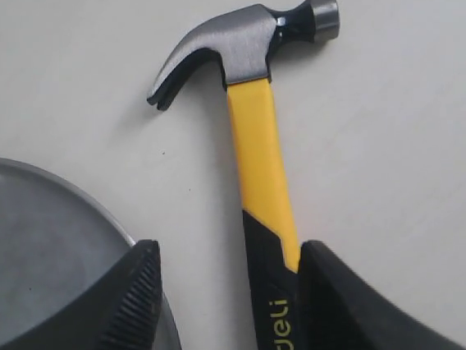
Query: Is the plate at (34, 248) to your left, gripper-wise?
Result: Yes
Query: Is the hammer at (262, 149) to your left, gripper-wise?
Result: No
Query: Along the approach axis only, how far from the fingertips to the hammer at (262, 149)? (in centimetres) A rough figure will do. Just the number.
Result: 10
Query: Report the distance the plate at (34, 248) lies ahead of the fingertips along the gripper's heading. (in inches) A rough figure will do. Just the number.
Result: 4
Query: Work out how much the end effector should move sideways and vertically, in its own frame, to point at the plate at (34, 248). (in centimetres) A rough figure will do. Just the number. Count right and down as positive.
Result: [-12, 7]
